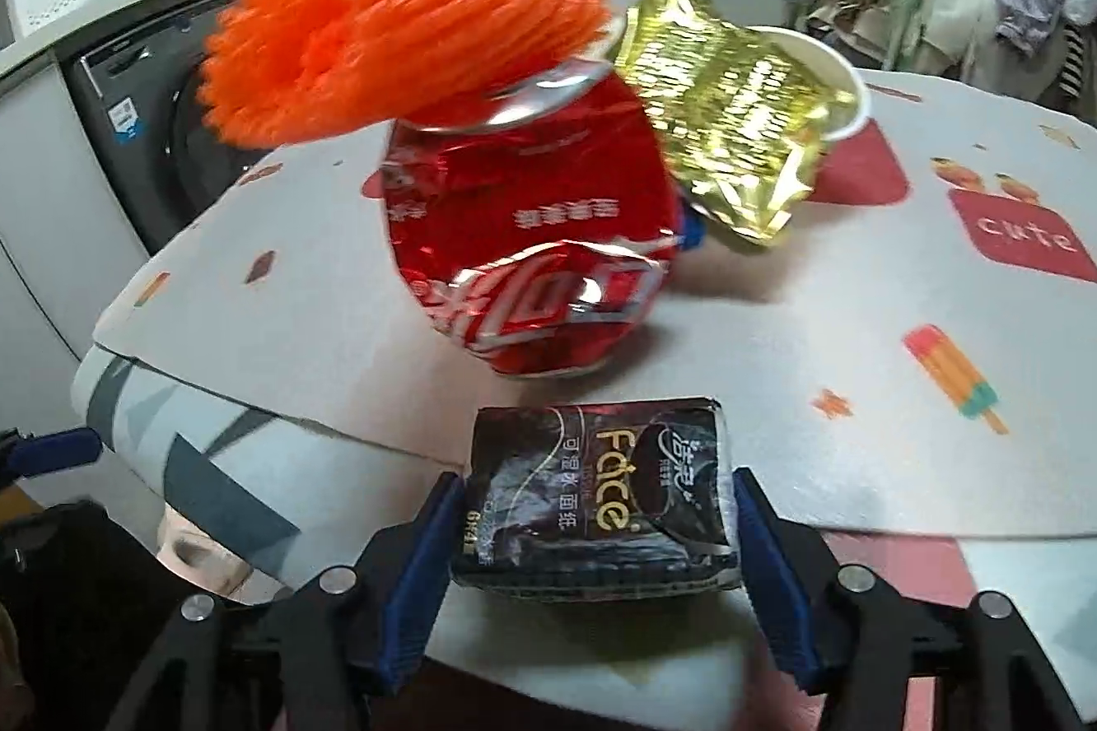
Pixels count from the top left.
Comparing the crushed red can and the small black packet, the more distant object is the crushed red can.
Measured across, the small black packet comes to 0.058m.
